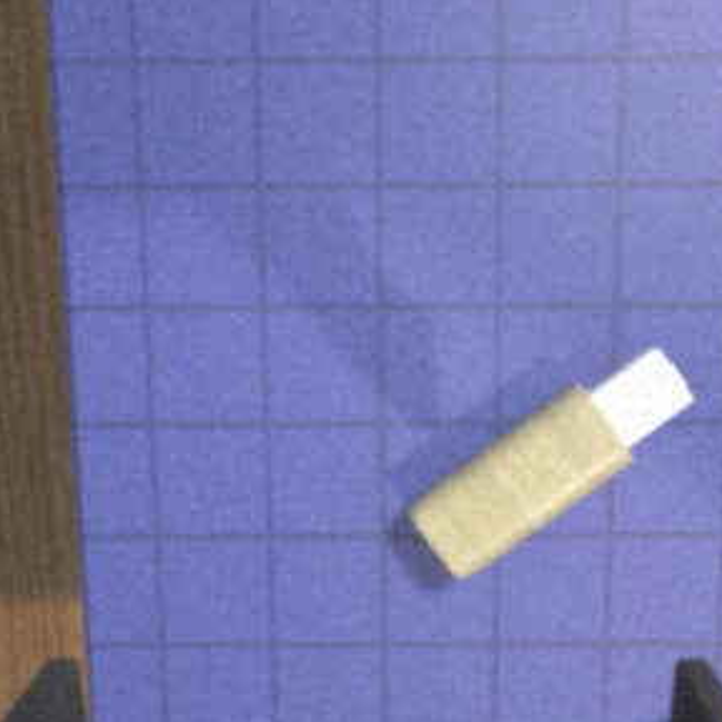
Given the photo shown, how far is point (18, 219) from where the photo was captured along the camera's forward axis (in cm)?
82.1

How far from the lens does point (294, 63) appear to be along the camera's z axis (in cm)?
18.1

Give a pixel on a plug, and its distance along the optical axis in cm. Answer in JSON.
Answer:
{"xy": [545, 462], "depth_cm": 17.0}

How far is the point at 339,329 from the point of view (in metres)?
0.184

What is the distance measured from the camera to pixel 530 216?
7.10 inches

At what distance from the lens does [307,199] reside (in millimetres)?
183

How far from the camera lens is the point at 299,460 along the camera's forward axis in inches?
7.31
